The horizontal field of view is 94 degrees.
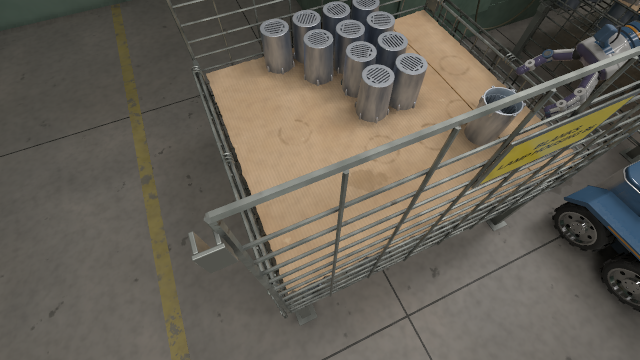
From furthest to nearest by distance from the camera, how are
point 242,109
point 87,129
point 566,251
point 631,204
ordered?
point 87,129 → point 566,251 → point 631,204 → point 242,109

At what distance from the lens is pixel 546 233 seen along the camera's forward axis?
1.060 m

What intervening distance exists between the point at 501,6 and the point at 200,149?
1604 mm

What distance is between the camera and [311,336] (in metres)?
0.908

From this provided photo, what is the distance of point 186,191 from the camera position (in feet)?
3.797

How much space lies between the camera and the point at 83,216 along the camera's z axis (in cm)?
111.0

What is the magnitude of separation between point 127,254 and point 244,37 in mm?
1200

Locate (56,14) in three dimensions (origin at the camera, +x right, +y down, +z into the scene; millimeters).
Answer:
(-1492, -937, 1711)

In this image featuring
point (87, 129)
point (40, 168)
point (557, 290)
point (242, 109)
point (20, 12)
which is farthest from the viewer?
point (20, 12)

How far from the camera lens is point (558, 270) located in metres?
0.997

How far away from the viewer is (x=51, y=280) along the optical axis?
0.997 meters

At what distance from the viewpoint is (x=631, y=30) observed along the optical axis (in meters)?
0.553

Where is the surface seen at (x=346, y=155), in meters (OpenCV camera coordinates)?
(0.066, -0.061, 0.750)

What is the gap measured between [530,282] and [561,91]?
95.6 cm

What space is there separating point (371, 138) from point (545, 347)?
2.649ft

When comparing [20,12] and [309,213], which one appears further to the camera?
[20,12]

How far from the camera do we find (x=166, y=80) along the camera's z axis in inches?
57.50

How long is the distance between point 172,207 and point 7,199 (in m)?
0.640

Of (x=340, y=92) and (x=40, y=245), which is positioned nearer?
(x=340, y=92)

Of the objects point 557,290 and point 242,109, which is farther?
point 557,290

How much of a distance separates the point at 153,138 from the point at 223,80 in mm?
595

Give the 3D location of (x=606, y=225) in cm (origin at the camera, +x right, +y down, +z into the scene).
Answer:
(82.8, 13.1, 87.3)

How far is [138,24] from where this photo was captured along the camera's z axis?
5.527ft
